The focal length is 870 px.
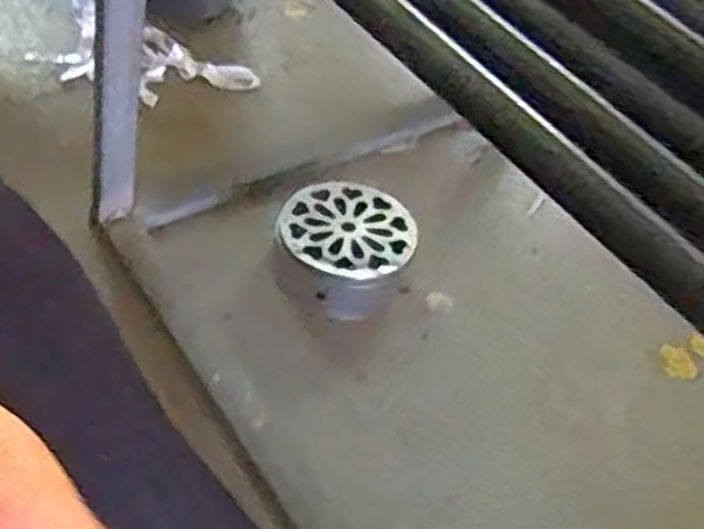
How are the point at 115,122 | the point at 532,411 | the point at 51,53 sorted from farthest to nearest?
the point at 51,53 > the point at 532,411 > the point at 115,122

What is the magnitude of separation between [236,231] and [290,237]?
3.39 inches

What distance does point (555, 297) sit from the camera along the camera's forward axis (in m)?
0.97

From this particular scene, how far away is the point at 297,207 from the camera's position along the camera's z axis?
2.985 feet

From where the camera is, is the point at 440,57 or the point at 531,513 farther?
the point at 531,513

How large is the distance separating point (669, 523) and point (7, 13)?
95.6 centimetres

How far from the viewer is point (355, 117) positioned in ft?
3.68

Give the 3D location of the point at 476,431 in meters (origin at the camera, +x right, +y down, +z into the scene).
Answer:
(0.112, 0.162, 0.882)

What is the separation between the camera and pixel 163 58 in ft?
3.51

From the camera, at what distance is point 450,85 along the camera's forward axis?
0.31 m

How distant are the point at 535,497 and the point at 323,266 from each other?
0.944 ft

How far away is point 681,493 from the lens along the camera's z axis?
0.86m

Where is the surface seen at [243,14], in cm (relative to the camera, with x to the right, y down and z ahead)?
(-15.0, -32.9, 116.9)

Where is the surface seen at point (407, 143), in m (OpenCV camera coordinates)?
(0.056, -0.141, 1.080)

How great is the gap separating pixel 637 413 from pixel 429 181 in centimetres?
33.1

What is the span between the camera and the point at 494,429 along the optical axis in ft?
2.91

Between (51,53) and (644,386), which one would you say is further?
(51,53)

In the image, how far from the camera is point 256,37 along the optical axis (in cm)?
115.3

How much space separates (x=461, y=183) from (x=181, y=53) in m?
0.37

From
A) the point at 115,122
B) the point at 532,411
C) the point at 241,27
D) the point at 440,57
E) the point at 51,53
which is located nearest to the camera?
the point at 440,57

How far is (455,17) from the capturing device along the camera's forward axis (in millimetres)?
324

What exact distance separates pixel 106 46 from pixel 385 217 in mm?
331

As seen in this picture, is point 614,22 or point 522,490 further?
point 522,490
